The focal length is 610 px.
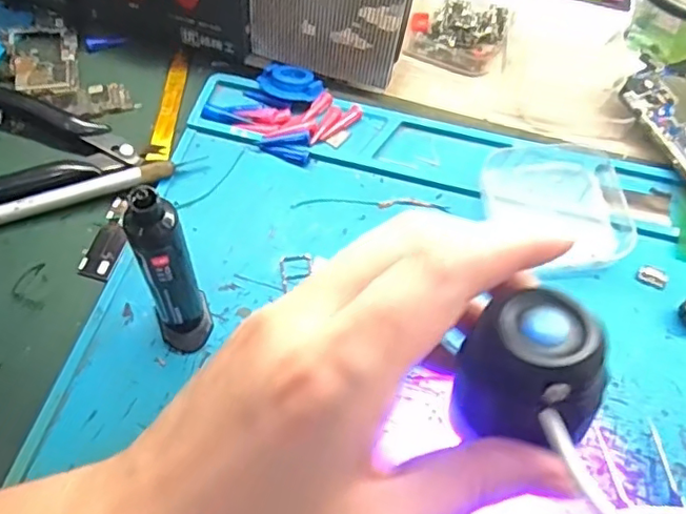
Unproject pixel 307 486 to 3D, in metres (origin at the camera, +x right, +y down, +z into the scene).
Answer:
(-0.009, 0.054, 0.143)

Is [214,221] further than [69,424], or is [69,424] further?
[214,221]

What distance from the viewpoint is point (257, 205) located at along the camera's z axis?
0.967 ft

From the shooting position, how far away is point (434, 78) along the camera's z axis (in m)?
0.352

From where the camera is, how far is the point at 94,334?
0.255m

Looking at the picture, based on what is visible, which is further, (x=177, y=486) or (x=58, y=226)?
(x=58, y=226)

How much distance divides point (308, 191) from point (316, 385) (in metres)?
0.171

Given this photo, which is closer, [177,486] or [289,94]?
[177,486]

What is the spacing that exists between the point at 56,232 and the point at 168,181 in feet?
0.192

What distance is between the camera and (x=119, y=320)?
0.850 ft

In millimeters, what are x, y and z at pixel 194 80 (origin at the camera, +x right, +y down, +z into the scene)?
(-84, -100, 335)

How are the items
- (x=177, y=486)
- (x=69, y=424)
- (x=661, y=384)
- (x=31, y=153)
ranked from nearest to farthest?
(x=177, y=486) → (x=69, y=424) → (x=661, y=384) → (x=31, y=153)

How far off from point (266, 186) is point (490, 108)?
0.452ft

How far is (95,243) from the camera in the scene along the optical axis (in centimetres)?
27.7

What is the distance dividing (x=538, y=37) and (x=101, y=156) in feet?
0.863

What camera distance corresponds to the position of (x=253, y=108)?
31.9 centimetres

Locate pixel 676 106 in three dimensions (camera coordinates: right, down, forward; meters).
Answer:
(0.172, -0.078, 0.325)

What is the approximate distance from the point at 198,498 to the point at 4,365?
0.147 m

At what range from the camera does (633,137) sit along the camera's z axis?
0.338 meters

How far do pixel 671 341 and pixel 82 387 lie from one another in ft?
0.831

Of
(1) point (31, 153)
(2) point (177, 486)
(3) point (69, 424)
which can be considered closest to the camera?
(2) point (177, 486)

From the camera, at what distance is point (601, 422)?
25.5 centimetres

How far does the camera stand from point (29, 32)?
33.5 cm
